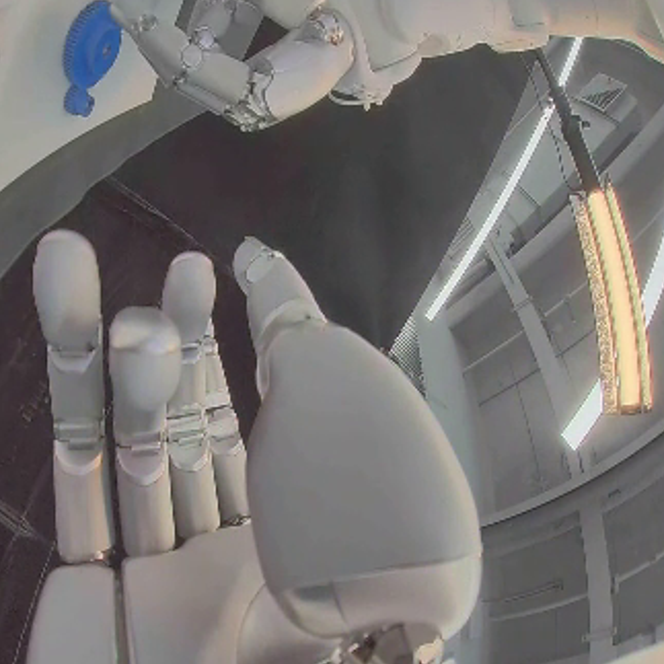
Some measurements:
- For this image, determine the depth of point (46, 543). (Unit: centimetres)
- About 31 cm
- For this image, determine the depth of point (453, 403). (Unit: centimetres)
- About 226 cm
- For this image, determine the depth of point (482, 340). (Unit: centimetres)
- About 295 cm
